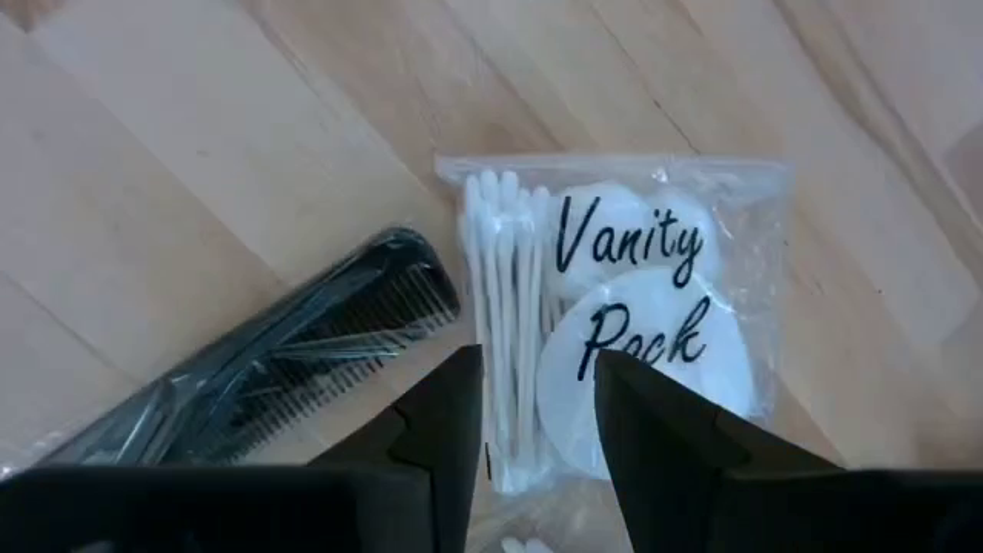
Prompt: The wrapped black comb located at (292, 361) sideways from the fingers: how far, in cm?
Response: Left by 6.1cm

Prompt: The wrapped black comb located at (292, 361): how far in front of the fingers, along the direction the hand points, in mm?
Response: 16mm

